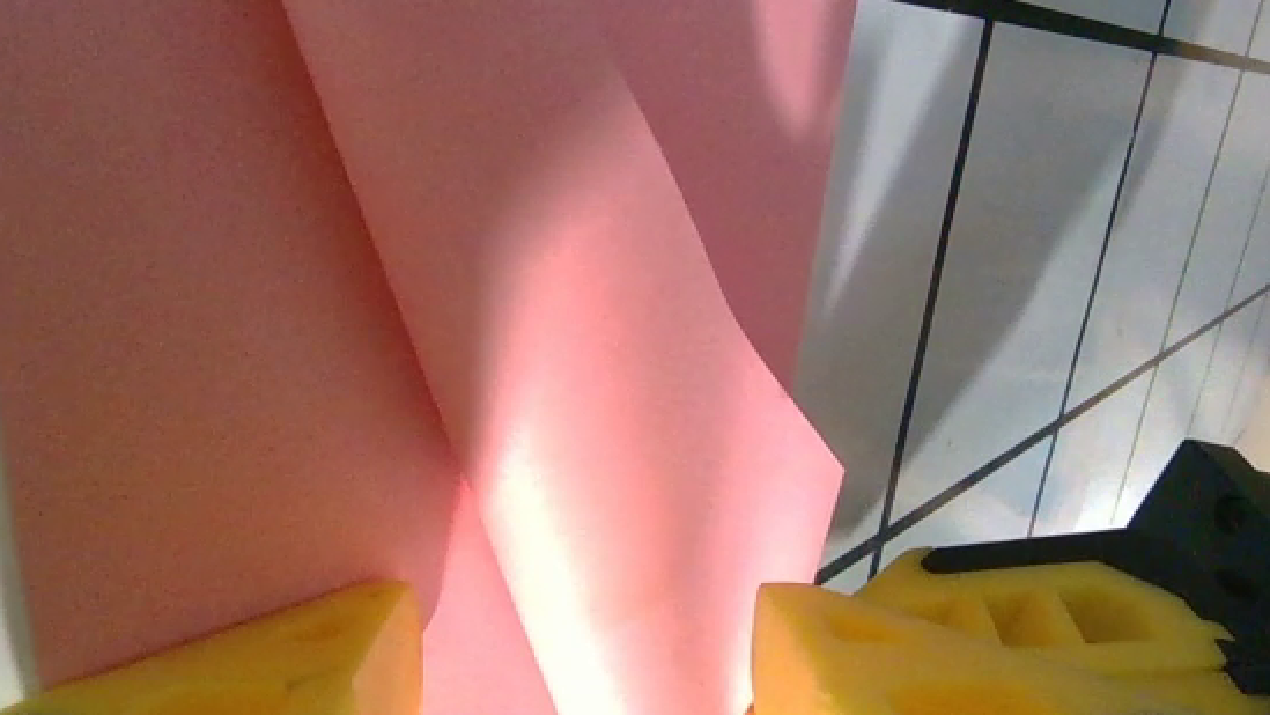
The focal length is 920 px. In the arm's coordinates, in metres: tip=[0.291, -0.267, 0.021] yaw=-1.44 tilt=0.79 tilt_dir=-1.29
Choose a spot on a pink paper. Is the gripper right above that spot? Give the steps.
Pink paper: at (604, 357)
Where the gripper would land: (546, 602)
Gap right in the picture ≈ 0.008 m
Gap up in the picture ≈ 0.025 m
Picture right, in the arm's axes = (cos(yaw), sin(yaw)) = (cos(-1.44), sin(-1.44)) = (0.130, -0.991)
Picture up, in the arm's axes = (-sin(yaw), cos(yaw)) = (0.991, 0.130)
Move = gap right × picture right + gap up × picture up = 0.008 × (0.130, -0.991) + 0.025 × (0.991, 0.130) = (0.026, -0.005) m
New position = tip + move = (0.291, -0.267) + (0.026, -0.005) = (0.317, -0.272) m
Length of the move = √(0.026² + (-0.005)²) = 0.026 m
Lined up (within 0.02 m)? 0.026 ≥ 0.02, so no
